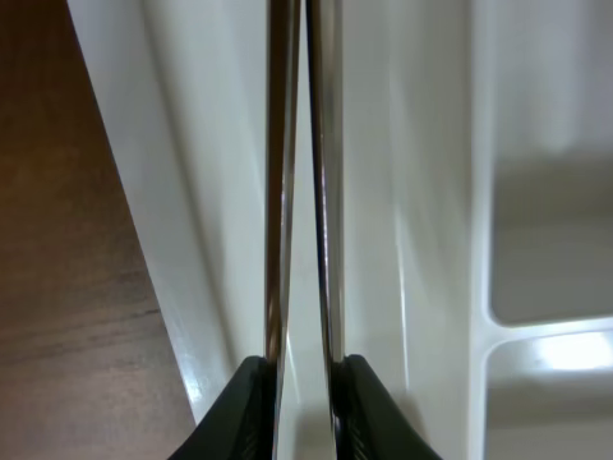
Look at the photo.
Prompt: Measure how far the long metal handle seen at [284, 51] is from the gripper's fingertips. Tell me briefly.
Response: It measures 4.0in.

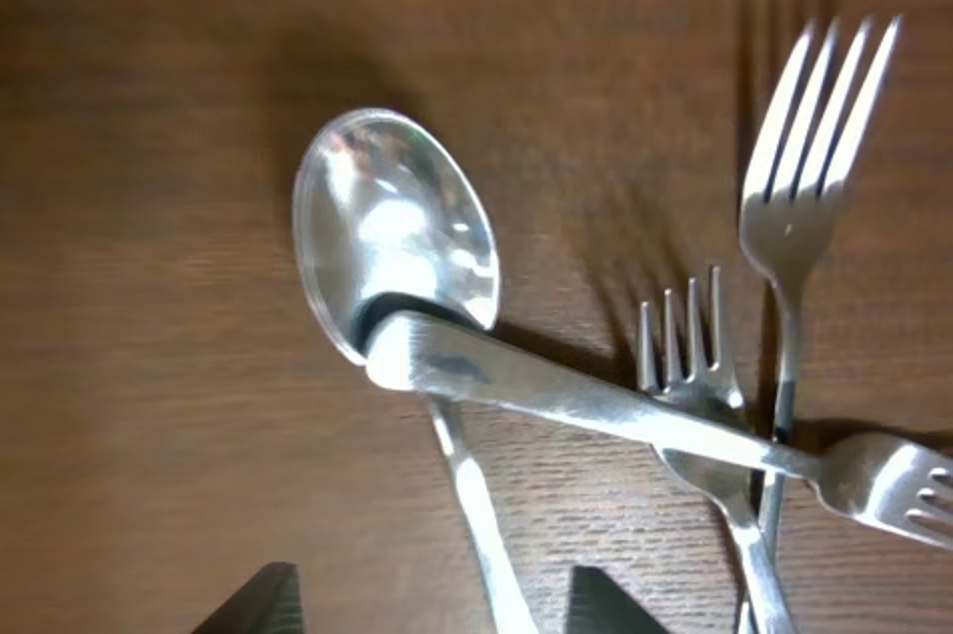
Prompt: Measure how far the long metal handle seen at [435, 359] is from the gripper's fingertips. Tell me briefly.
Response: It measures 2.6in.

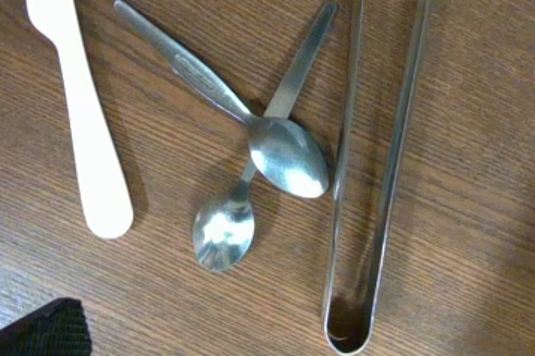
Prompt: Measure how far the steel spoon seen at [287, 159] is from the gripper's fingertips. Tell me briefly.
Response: It measures 5.1in.

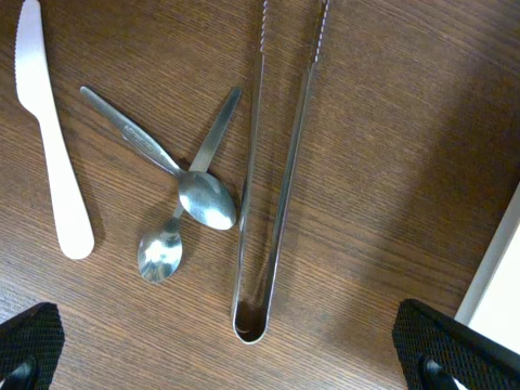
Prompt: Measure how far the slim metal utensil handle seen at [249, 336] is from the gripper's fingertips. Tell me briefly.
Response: It measures 5.8in.

